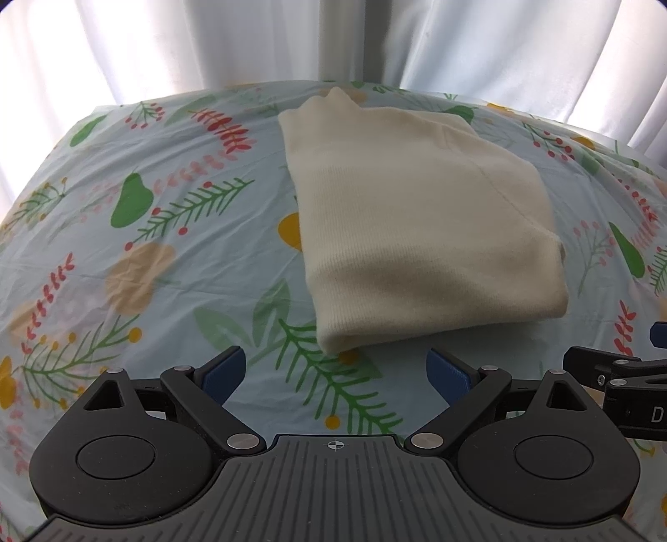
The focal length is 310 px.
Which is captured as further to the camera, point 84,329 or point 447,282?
point 84,329

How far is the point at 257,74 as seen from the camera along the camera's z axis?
40.2 centimetres

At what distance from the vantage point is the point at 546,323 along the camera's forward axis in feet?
0.713

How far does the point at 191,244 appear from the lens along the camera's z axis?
257mm

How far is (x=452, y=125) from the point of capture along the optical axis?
312 millimetres

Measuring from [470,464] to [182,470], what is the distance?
2.29 inches

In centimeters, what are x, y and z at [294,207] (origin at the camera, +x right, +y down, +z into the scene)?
(-3.6, -6.2, 27.7)

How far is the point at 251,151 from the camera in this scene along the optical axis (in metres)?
0.318

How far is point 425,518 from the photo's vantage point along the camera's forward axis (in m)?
0.039

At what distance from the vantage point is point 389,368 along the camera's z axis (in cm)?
20.6

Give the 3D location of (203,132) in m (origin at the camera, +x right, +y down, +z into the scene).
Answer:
(-0.164, -0.178, 0.336)

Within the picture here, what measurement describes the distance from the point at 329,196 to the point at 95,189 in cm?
31.5

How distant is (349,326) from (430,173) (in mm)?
142

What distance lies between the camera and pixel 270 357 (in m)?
0.209

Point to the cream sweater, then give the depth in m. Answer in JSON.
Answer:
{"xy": [421, 234], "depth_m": 0.198}

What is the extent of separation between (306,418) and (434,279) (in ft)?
0.397

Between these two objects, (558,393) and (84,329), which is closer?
(558,393)

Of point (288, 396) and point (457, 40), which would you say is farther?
point (457, 40)
